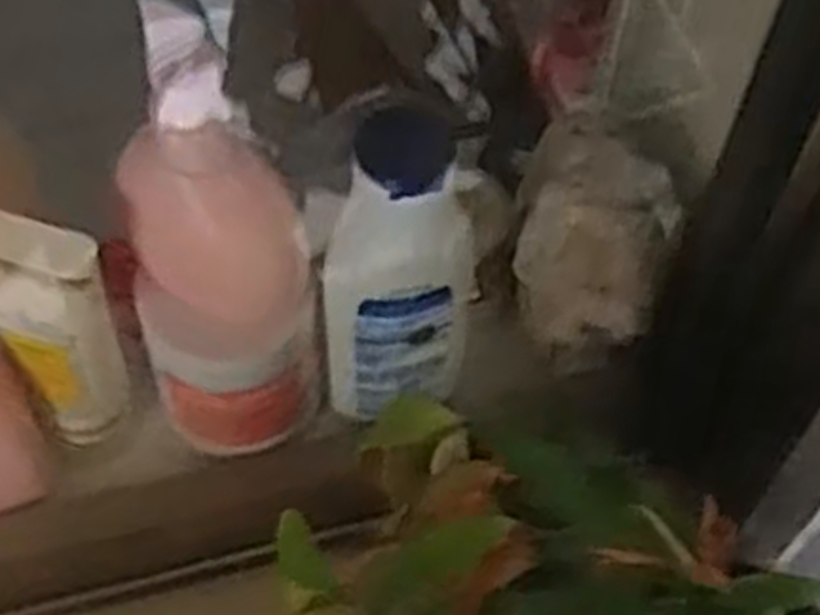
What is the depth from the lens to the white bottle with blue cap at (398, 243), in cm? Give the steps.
Edges: (384, 106), (382, 410)
True span across the line of sight ≈ 11.3 cm
Span in the image = sqrt((384 - 382)^2 + (410 - 106)^2) = 304 px
Focal length ≈ 1340 px
Distance = focal length * true span / span in the image = 1340 * 11.3 / 304 = 49.8 cm
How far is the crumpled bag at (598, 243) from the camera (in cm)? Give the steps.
Edges: (585, 115), (585, 367)
True span across the line of sight ≈ 10.2 cm
Span in the image = 367 - 115 = 252 px
Distance = focal length * true span / span in the image = 1340 * 10.2 / 252 = 54.2 cm
